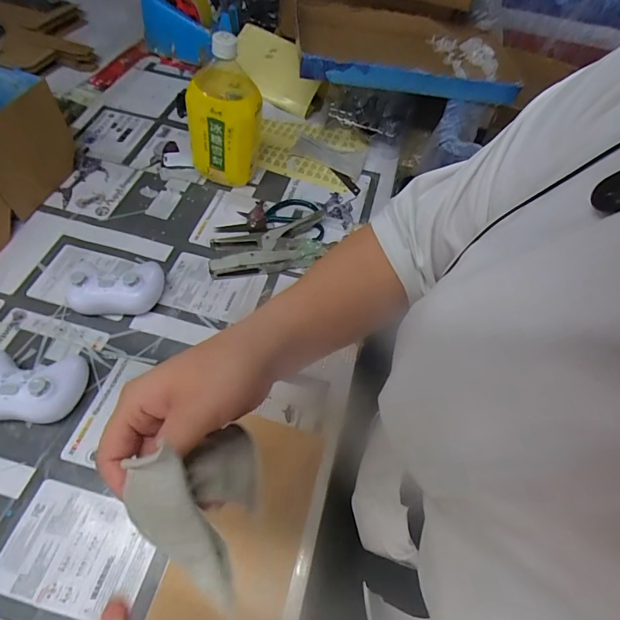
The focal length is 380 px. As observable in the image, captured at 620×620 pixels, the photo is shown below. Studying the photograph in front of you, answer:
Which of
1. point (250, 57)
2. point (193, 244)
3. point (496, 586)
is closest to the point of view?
point (496, 586)

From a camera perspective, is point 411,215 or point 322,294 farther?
point 411,215

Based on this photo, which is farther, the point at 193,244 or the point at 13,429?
the point at 193,244

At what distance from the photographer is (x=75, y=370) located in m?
0.417

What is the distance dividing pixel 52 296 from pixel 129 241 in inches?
4.74

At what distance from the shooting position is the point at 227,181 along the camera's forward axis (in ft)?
2.004

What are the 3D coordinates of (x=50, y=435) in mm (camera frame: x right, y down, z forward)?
(-272, 132, 398)

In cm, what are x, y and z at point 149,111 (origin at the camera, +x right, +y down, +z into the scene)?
(-31.3, -38.6, 74.0)

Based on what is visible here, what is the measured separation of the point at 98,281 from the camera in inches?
17.98

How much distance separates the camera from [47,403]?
384 mm

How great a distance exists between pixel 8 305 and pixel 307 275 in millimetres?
432

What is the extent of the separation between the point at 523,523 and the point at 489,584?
2.6 cm

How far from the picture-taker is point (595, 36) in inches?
41.23

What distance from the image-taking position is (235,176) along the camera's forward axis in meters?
0.606

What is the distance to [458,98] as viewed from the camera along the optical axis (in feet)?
2.045

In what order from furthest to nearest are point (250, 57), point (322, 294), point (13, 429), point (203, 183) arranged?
point (250, 57) → point (203, 183) → point (13, 429) → point (322, 294)

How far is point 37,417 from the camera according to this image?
0.387 meters

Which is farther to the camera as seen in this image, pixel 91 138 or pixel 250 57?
pixel 250 57

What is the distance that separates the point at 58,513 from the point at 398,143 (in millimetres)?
728

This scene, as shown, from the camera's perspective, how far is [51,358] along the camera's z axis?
0.448 meters

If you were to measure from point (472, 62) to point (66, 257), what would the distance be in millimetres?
762

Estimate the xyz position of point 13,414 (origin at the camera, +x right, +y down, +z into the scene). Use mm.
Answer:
(-300, 105, 384)

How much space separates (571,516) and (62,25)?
1.315 m
